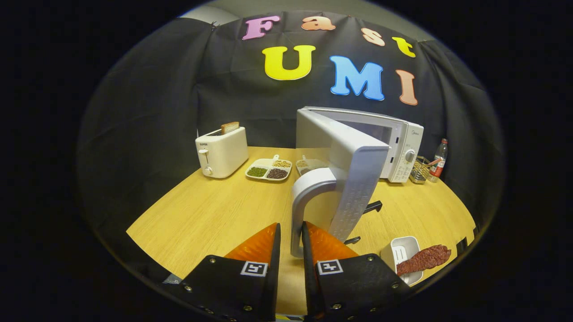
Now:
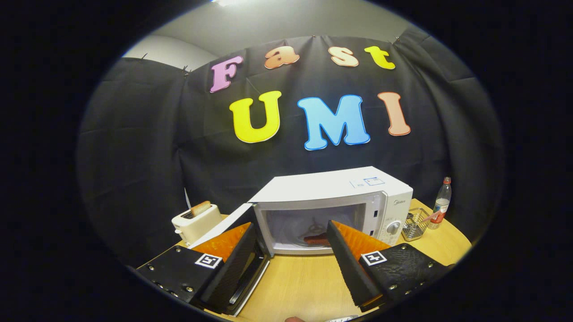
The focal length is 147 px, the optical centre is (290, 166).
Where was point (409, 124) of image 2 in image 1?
[417, 98]
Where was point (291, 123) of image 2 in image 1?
[320, 71]
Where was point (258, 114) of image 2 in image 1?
[290, 59]
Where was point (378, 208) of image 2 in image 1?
[399, 136]
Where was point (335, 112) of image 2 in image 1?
[359, 72]
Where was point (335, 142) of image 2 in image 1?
[356, 93]
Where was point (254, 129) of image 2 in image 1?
[285, 70]
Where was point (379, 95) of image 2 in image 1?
[397, 71]
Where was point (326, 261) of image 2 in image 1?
hidden
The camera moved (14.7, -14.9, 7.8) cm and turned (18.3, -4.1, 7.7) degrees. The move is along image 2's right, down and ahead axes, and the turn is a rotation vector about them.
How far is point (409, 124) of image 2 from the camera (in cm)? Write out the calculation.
Same point in image 1: (417, 98)
Lens distortion: too large to triangulate
Estimated depth ≈ 59.0 cm
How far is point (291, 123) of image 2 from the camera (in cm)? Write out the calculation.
Same point in image 1: (320, 71)
Lens distortion: too large to triangulate
Estimated depth ≈ 70.9 cm
